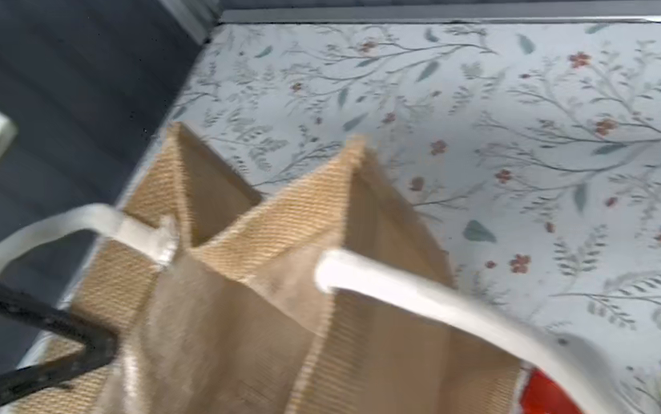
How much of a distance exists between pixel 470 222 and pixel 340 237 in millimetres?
274

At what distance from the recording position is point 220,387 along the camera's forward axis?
0.334 m

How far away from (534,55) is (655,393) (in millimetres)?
314

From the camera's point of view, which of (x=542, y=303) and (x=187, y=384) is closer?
(x=187, y=384)

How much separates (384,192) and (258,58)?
1.724ft

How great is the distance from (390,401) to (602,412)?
10.4cm

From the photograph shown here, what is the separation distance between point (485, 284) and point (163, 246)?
0.248 meters

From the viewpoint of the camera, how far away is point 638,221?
383 millimetres

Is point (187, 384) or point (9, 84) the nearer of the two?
point (187, 384)

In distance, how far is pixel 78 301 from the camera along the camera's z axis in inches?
11.28

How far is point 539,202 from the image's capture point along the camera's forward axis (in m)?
0.433

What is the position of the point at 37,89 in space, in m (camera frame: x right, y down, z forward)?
(-0.339, -0.124, 0.709)

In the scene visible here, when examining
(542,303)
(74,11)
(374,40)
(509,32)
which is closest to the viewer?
(542,303)

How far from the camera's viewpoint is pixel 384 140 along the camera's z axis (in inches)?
21.79

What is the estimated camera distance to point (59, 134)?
2.396 ft

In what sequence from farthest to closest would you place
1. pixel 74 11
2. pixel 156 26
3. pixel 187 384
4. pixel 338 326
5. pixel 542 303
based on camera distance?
pixel 156 26, pixel 74 11, pixel 542 303, pixel 187 384, pixel 338 326

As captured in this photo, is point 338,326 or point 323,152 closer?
point 338,326

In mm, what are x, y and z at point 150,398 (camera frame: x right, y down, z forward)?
(-93, 95, 293)

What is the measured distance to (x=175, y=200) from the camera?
0.297 meters

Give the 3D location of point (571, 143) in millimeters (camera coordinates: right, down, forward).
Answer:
(209, -51, 445)

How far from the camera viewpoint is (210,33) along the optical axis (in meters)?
0.856

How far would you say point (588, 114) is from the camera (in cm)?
45.1

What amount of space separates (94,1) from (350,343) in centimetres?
68.6
